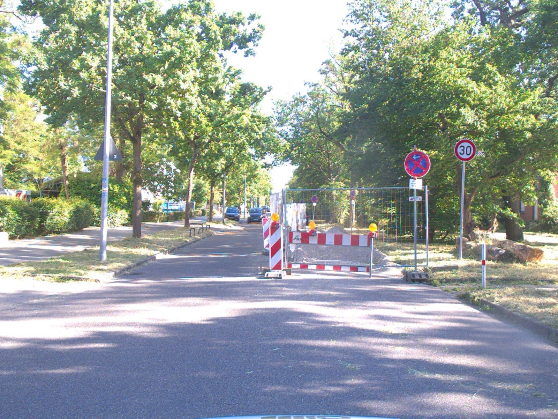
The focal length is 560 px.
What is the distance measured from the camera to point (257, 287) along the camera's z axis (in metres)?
11.2

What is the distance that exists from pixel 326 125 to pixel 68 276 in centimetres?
2895

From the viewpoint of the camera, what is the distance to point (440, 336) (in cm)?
703

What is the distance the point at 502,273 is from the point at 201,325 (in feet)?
26.8

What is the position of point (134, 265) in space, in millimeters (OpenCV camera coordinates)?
(-4002, 1493, 15620)

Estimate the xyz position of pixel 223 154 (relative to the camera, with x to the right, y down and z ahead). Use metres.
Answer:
(-3.96, -3.79, 40.44)

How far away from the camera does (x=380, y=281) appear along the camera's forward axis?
12.6 m

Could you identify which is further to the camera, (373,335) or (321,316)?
(321,316)

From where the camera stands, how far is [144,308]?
895 cm

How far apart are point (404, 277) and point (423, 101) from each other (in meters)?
8.67

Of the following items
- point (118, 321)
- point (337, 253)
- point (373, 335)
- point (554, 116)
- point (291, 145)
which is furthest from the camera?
point (291, 145)

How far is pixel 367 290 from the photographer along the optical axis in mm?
11085

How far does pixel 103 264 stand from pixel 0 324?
7.08 meters

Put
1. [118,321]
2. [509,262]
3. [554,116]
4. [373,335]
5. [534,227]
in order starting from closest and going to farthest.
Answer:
[373,335], [118,321], [509,262], [554,116], [534,227]

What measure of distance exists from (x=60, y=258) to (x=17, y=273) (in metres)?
3.46

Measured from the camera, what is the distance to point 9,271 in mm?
12621

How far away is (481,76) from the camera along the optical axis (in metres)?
21.9

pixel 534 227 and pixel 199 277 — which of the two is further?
pixel 534 227

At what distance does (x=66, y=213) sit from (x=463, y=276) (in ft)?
66.0

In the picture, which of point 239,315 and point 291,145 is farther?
point 291,145

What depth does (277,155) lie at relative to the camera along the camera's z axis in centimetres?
4938

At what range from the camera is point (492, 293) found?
9.79 metres

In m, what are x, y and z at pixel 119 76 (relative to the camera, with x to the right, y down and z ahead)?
(-6.01, -4.78, 21.19)
